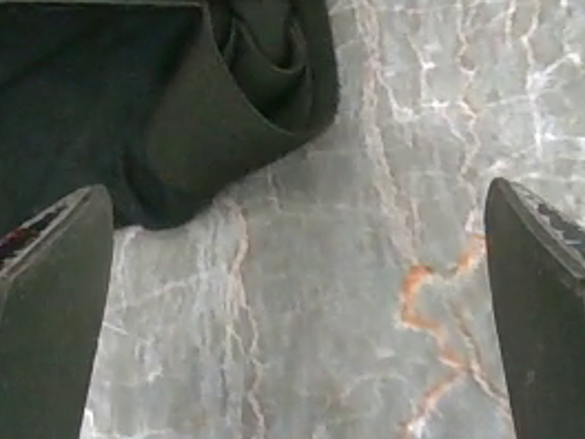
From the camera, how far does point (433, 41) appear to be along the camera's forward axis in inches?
8.03

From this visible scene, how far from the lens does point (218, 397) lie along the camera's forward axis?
8.29 inches

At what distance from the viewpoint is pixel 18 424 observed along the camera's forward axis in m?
0.106

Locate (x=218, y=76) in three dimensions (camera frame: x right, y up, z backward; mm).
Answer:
(-16, 30, -181)

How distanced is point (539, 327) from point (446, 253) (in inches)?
3.02

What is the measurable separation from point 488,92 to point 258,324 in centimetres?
7.6

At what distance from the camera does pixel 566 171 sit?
189 millimetres

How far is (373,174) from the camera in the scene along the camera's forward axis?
20.5 centimetres

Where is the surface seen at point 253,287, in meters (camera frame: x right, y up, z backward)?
(-0.009, -0.016, -0.211)

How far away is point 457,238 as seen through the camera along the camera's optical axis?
0.196m

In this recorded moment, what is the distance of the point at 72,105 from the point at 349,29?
7.8 cm

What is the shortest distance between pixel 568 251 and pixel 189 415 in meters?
0.123

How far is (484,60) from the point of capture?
19.9 cm

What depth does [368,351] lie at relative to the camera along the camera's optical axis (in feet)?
0.654

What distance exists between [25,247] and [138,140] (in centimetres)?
10.5

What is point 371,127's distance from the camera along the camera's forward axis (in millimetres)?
206

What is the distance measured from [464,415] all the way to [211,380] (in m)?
0.059

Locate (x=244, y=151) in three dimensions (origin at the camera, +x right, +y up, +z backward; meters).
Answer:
(-0.010, 0.015, -0.191)
